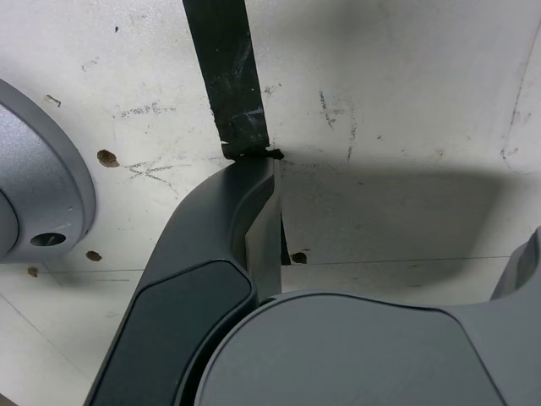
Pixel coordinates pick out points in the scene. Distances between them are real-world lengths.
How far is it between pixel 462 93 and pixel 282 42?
0.210 ft

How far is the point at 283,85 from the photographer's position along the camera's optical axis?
0.12m

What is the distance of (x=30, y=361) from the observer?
10.56 inches

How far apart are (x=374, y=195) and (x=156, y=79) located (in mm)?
98

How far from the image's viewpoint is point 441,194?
14.0 centimetres

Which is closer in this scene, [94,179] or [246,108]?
[246,108]

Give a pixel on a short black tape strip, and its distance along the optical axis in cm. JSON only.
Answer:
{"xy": [226, 76], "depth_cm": 11.6}

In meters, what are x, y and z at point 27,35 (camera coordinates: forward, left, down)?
(0.112, 0.082, -0.057)

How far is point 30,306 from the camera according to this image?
21.7cm

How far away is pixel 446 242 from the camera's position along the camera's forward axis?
15.6 centimetres

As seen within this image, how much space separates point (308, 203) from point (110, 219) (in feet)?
0.32

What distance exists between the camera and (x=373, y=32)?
0.10 metres

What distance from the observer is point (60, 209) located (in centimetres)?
14.6

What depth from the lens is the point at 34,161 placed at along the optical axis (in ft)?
0.43

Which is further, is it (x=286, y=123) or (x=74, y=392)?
(x=74, y=392)

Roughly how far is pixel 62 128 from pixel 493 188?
179 mm

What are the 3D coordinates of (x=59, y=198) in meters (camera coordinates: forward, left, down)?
(0.142, 0.091, -0.002)

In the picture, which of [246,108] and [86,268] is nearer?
[246,108]
